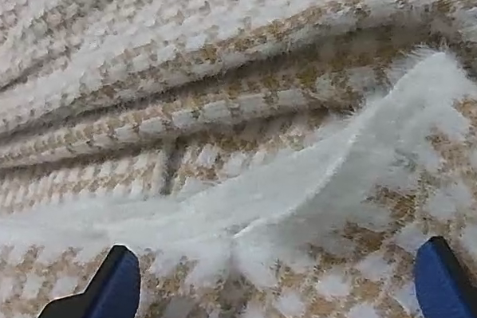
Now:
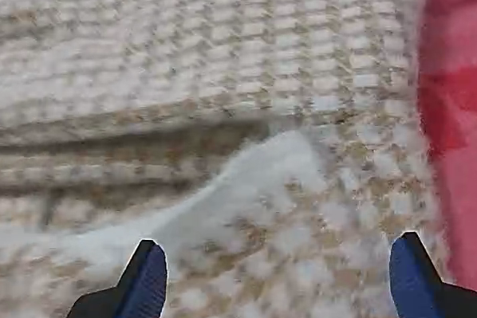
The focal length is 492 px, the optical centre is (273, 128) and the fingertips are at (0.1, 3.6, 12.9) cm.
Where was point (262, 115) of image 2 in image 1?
[400, 8]
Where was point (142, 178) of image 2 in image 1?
[274, 108]
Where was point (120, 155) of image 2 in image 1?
[245, 86]
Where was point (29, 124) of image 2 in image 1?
[138, 72]
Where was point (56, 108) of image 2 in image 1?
[166, 49]
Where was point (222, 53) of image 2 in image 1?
out of view
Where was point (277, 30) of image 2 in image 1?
out of view
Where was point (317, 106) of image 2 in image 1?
out of view
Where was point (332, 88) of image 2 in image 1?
out of view
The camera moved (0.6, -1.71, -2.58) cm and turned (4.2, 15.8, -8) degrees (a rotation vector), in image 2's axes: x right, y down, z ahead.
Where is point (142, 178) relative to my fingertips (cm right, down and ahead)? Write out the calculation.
In image 1: (274, 108)
Lens distortion: small
Corrected for the turn = (274, 108) rotated by (-4.2, -15.8, 8) degrees = (136, 135)
Parallax in y = 135 - 178 = -43 px
Pixels from centre = 135 - 128 = 7 px
Depth = (focal length × move down - pixels from centre × move ahead) / parallax = (492 × (-1.71) - 7 × (-2.58)) / (-43) = (-841.32 - (-18.06)) / (-43) = -823.26 / (-43) = 19.1 cm
Right of the camera = (x - centre x) × depth / focal length = (142 - 273) × 19.1 / 492 = -5.1 cm
Down from the camera = (y - centre y) × depth / focal length = (178 - 128) × 19.1 / 492 = 1.9 cm
From the fingertips = (right, down, depth) - fingertips = (-5.1, 1.9, 19.1) - (0.1, 3.6, 12.9) = (-5.2, -1.7, 6.2) cm
Is that point where the fingertips would close? no
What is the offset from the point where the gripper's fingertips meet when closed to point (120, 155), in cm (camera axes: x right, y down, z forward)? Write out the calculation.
In image 1: (245, 86)
Lens distortion: small
Corrected for the turn = (245, 86) rotated by (-4.2, -15.8, 8) degrees = (108, 107)
Parallax in y = 107 - 155 = -48 px
Pixels from centre = 107 - 128 = -21 px
Depth = (focal length × move down - pixels from centre × move ahead) / parallax = (492 × (-1.71) - (-21) × (-2.58)) / (-48) = (-841.32 - 54.18) / (-48) = -895.5 / (-48) = 18.7 cm
Right of the camera ≈ -6.0 cm
Down from the camera ≈ 1.1 cm
From the fingertips = (right, down, depth) - fingertips = (-6.0, 1.1, 18.7) - (0.1, 3.6, 12.9) = (-6.1, -2.5, 5.8) cm
Is that point where the fingertips would close? no
